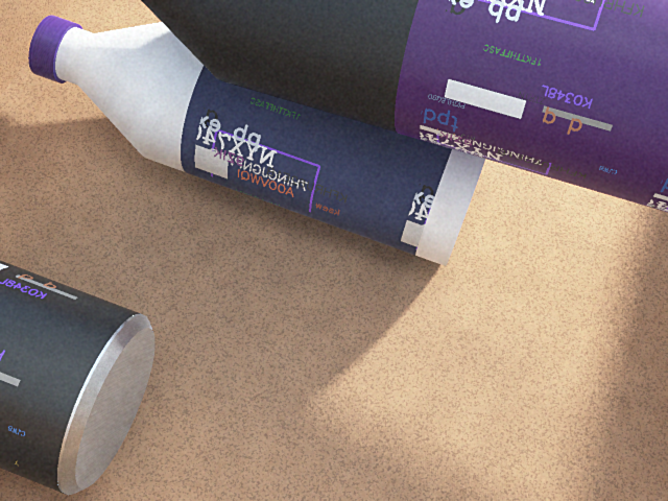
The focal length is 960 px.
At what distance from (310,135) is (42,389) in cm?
15.6

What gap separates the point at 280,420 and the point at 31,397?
116mm

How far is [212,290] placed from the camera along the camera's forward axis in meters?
0.444

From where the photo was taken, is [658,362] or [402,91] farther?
[658,362]

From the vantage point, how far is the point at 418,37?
0.337 meters

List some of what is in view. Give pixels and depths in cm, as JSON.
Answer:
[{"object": "bottle", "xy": [263, 139], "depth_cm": 41.9}]

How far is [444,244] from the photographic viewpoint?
420 mm

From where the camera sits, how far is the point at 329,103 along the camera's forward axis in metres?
0.373

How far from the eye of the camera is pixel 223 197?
47.1 cm

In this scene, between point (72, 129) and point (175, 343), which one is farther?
point (72, 129)

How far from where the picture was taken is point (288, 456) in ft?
1.334

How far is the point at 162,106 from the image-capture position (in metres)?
0.424

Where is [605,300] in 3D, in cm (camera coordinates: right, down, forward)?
(13.1, 2.4, 46.1)

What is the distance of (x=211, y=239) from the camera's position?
45.8 centimetres

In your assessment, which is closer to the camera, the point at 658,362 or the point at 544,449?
the point at 544,449

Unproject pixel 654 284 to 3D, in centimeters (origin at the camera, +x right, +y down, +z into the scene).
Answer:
(15.7, 1.7, 46.8)

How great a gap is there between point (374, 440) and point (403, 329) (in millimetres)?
56
